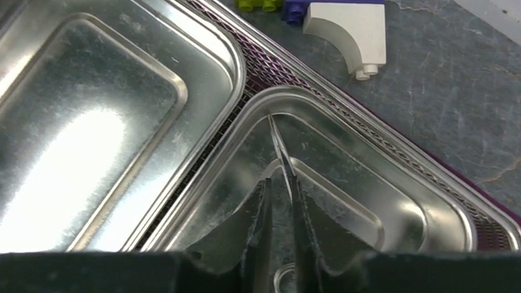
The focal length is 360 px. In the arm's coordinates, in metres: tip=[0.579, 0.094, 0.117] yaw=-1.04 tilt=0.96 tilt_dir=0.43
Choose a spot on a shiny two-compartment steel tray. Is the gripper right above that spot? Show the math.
Shiny two-compartment steel tray: pixel (88, 82)
Spot straight below the gripper: (263, 181)
Gap right in the picture ≈ -0.113 m
Gap up in the picture ≈ 0.063 m
Picture right, in the arm's axes = (cos(yaw), sin(yaw)) = (cos(-1.04), sin(-1.04)) = (0.506, -0.862)
Picture up, in the arm's axes = (-sin(yaw), cos(yaw)) = (0.862, 0.506)
Move = gap right × picture right + gap up × picture up = -0.113 × (0.506, -0.862) + 0.063 × (0.862, 0.506) = (-0.003, 0.129) m
Target = tip + move = (0.579, 0.094) + (-0.003, 0.129) = (0.576, 0.223) m
Length of the move = √((-0.003)² + 0.129²) = 0.129 m
Lined up (within 0.02 m)? 0.129 ≥ 0.02, so no
